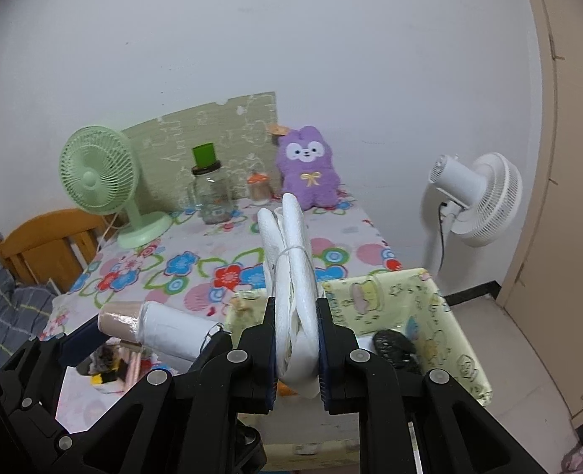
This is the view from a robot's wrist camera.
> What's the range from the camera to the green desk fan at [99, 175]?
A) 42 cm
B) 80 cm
A)
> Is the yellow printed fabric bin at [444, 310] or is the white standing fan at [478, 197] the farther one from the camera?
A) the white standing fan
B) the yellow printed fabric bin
A)
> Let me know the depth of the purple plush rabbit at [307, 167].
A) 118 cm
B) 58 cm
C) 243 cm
B)
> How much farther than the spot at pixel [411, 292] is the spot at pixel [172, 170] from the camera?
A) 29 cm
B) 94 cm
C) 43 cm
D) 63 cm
C)
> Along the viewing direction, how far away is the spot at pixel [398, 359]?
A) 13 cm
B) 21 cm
B)
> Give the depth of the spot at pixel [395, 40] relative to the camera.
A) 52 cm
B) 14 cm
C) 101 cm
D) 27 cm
A)
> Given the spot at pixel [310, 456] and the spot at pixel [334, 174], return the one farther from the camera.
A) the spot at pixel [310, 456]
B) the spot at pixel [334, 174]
B)
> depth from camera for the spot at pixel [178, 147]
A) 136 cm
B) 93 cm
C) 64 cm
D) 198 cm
C)
